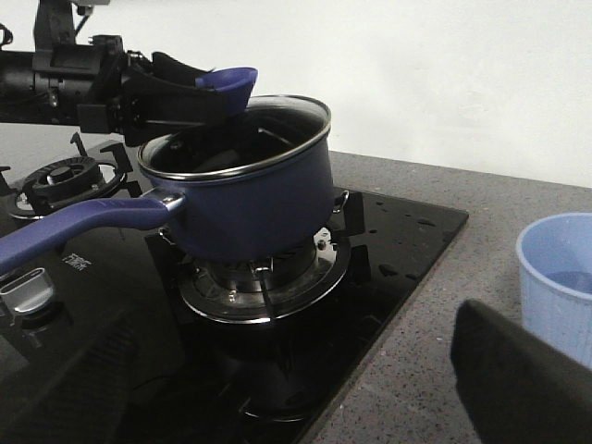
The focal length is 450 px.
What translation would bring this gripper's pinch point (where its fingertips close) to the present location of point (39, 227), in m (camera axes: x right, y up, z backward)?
(-0.161, 0.023, -0.164)

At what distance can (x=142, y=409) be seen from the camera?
0.101 m

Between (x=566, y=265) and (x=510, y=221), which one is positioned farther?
(x=510, y=221)

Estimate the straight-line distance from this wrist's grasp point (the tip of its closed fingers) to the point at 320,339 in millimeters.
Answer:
262

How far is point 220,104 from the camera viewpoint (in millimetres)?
349

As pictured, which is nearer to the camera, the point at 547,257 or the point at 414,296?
the point at 547,257

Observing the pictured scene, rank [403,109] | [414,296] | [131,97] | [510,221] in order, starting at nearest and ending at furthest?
[131,97]
[414,296]
[510,221]
[403,109]

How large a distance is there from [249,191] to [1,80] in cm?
18.8

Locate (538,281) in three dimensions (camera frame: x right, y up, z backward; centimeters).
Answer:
(12.8, -3.7, -24.6)

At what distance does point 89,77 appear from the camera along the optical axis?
31.8 cm

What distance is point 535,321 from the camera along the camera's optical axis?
0.267 meters

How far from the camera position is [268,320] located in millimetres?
389

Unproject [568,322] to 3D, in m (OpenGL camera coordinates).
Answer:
(0.143, -0.058, -0.243)

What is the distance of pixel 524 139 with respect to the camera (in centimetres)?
51.7

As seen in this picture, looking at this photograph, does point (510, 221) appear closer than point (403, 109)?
Yes

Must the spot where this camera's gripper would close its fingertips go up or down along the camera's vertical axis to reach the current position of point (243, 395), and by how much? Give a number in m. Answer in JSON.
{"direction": "down", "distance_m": 0.103}

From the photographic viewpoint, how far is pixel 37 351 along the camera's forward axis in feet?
1.362

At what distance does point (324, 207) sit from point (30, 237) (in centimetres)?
21.7

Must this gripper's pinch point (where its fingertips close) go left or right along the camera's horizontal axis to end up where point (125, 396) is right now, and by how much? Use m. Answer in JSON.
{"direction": "left", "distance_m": 0.036}

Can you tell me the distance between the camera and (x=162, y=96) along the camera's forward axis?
330 millimetres

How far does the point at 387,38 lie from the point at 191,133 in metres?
0.296

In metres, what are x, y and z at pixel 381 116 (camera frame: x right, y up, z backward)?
(0.111, 0.130, -0.613)

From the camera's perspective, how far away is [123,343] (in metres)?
0.092

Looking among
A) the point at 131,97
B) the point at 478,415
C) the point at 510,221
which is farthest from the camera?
the point at 510,221

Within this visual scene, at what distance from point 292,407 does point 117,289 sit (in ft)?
0.819

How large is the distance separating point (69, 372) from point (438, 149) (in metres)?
0.565

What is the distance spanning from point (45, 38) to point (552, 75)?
46.1cm
